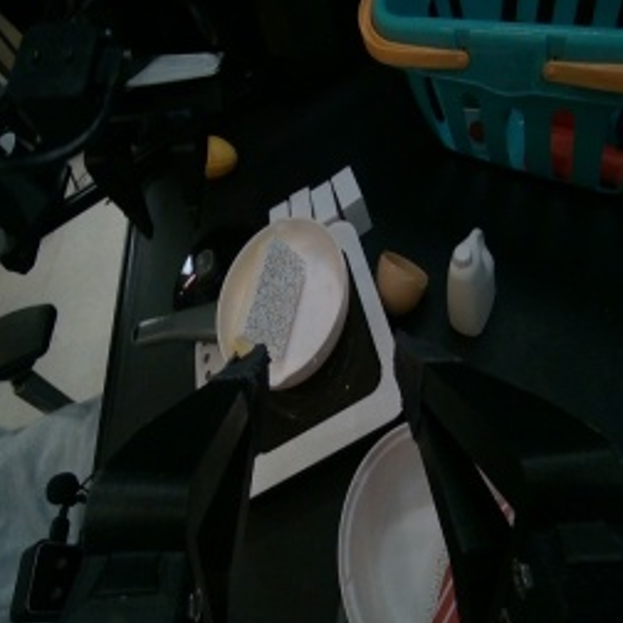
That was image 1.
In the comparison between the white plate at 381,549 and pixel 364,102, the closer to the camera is the white plate at 381,549.
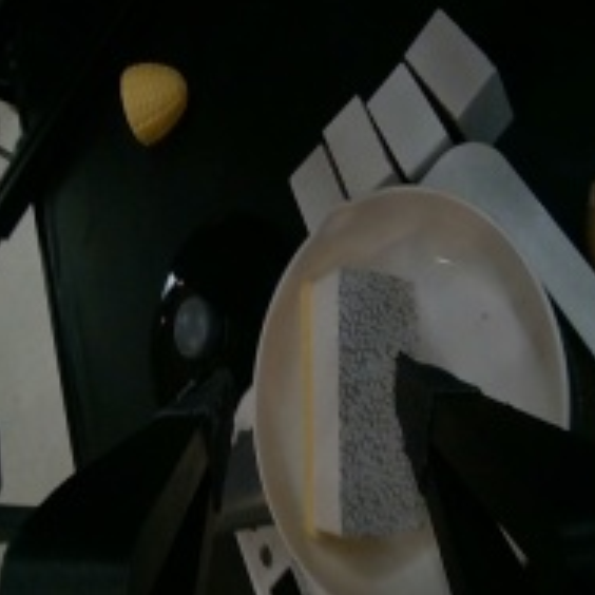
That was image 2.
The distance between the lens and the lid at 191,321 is 11.4 inches.
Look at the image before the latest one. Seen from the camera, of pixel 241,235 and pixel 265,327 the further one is pixel 241,235.
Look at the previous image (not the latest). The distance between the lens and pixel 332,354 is 12.5 inches.
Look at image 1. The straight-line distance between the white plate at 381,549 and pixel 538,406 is 7.3 inches.
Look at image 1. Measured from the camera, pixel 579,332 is 10.7 inches away.
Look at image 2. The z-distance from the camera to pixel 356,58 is 11.0 inches.
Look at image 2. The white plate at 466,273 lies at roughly 7.5 inches from the camera.
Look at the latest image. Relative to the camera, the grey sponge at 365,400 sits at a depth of 7.1 inches.
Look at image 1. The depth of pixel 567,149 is 11.0 inches.
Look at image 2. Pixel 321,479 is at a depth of 7.2 inches.
